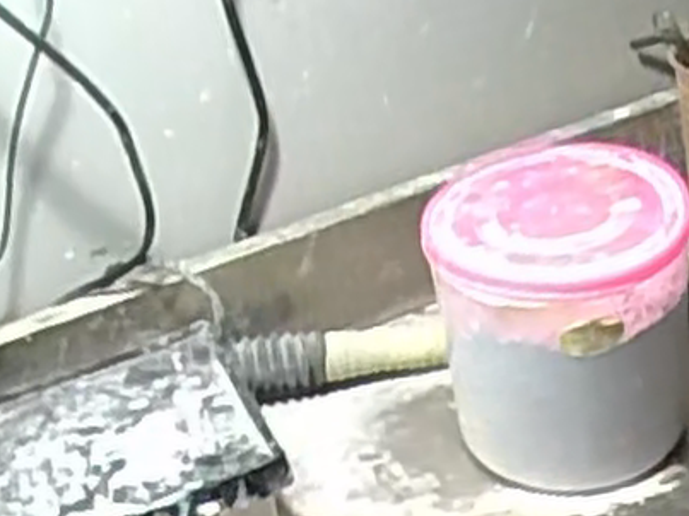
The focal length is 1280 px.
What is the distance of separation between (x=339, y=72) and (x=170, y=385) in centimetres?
25.8

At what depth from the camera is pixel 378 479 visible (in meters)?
0.816

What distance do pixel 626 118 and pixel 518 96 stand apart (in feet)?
0.321

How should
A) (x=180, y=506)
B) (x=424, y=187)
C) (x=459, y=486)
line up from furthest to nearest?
(x=424, y=187)
(x=459, y=486)
(x=180, y=506)

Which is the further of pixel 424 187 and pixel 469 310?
pixel 424 187

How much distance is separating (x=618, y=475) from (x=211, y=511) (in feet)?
0.817

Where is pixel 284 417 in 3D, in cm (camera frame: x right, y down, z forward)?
(-4.1, 10.9, 87.7)

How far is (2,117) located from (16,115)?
0.011 meters

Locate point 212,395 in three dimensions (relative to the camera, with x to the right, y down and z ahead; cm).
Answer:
(-7.9, 8.2, 77.0)

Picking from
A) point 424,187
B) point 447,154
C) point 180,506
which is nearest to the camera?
point 180,506

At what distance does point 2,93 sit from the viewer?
2.538 ft

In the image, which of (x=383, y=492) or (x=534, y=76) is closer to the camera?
(x=383, y=492)

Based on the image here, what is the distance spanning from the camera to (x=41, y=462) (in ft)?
2.406

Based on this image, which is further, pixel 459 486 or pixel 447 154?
pixel 447 154

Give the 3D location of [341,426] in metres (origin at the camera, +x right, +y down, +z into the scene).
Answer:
(-0.002, 0.114, 0.866)

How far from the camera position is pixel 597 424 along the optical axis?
2.419 feet

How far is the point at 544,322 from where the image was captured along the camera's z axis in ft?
2.282

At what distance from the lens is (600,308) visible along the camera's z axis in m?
0.689

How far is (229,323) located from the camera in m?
0.882

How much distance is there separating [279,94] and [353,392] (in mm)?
213

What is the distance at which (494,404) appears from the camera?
750 millimetres

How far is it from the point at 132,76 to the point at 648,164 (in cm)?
34.3

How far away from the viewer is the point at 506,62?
0.976 m
